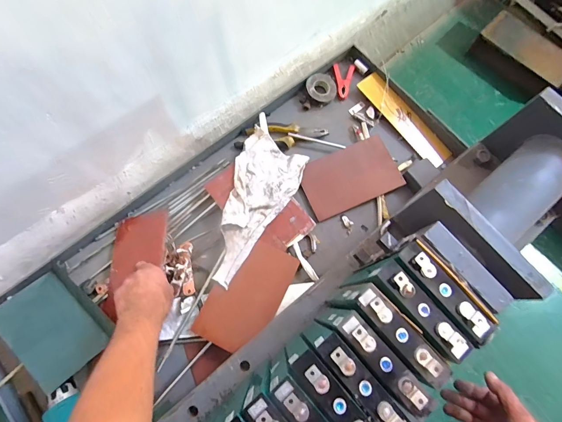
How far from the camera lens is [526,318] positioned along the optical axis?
1.37 meters

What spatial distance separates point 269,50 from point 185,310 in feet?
3.55

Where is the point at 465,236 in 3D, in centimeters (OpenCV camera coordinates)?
(26.6, 3.7, 46.5)

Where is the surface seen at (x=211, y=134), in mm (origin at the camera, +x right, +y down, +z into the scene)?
(-295, -328, 1394)

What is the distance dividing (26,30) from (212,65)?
20.75 inches

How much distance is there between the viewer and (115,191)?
4.259 ft

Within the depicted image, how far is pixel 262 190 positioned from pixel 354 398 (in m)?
0.43

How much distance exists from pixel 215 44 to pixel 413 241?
0.96 meters

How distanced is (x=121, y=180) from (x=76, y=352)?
2.708 ft

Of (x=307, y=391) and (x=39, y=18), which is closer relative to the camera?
(x=307, y=391)

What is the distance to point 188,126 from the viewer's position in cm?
130.4

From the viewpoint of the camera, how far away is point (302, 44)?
1390mm

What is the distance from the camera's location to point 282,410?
35.5 centimetres

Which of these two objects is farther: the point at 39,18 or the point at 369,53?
the point at 369,53

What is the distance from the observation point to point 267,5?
1118 millimetres

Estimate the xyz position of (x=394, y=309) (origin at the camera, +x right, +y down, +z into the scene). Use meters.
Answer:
(0.136, 0.117, 0.385)

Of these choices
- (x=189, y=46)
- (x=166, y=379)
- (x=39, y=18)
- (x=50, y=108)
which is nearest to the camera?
(x=166, y=379)

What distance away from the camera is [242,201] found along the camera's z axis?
676mm

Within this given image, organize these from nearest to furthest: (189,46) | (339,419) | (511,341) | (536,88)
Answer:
(339,419)
(189,46)
(511,341)
(536,88)

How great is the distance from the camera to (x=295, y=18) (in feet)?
4.12

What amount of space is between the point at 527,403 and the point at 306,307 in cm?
128.3

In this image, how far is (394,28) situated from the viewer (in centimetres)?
157.3

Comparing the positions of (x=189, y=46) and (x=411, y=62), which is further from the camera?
(x=411, y=62)
